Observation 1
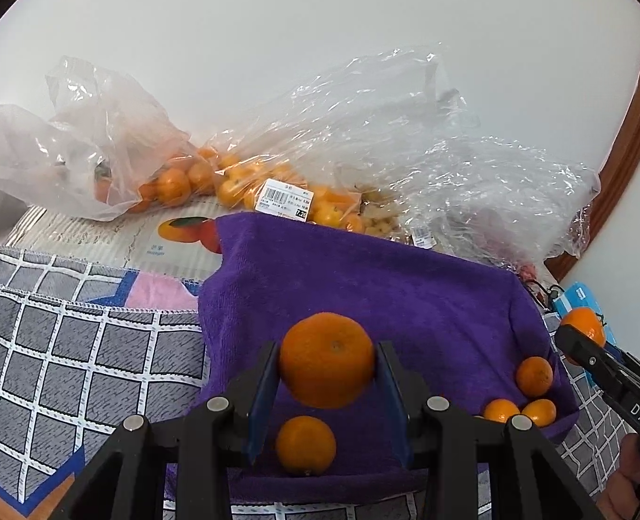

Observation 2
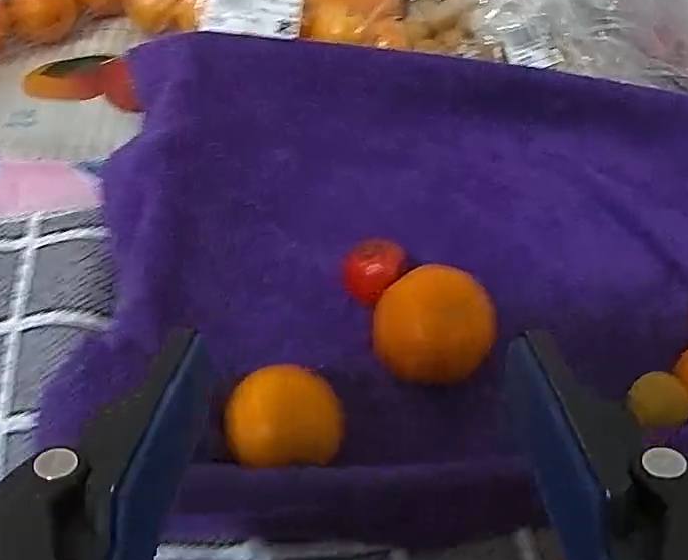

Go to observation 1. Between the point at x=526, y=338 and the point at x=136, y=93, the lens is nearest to the point at x=136, y=93.
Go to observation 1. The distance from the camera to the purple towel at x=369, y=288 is 265 millimeters.
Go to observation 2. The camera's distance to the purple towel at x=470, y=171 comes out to 289 millimeters.
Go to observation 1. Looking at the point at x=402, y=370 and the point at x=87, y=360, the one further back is the point at x=87, y=360.
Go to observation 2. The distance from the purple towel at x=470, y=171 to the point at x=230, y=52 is 127 millimeters.
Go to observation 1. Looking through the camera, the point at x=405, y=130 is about 301 millimeters away.
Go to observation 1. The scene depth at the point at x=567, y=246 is 385 millimeters.
